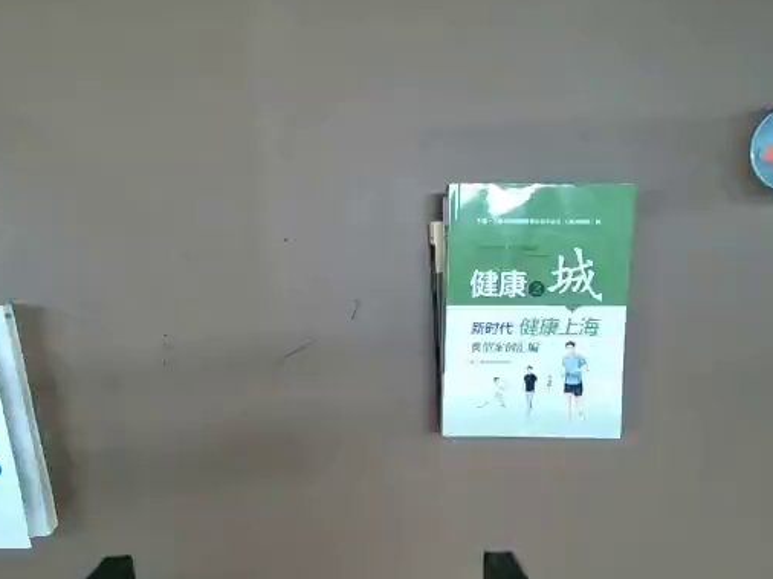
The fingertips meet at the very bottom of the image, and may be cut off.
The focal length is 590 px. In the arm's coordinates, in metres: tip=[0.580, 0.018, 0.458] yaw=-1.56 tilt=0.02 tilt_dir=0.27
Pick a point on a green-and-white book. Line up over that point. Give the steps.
Green-and-white book: at (533, 307)
Spot straight below the gripper: (342, 359)
Error right in the image ≈ 0.181 m
Error up in the image ≈ 0.052 m
Image right, in the arm's axes = (cos(yaw), sin(yaw)) = (cos(-1.56), sin(-1.56)) = (0.011, -1.000)
Image up, in the arm's axes = (-sin(yaw), cos(yaw)) = (1.000, 0.011)
Move = error right · image right + error up · image up = 0.181 · (0.011, -1.000) + 0.052 · (1.000, 0.011) = (0.054, -0.180) m
Target = tip + move = (0.580, 0.018) + (0.054, -0.180) = (0.634, -0.162) m
Length of the move = √(0.054² + (-0.180)²) = 0.188 m
Lined up before moving (within 0.02 m)? 0.188 ≥ 0.02, so no
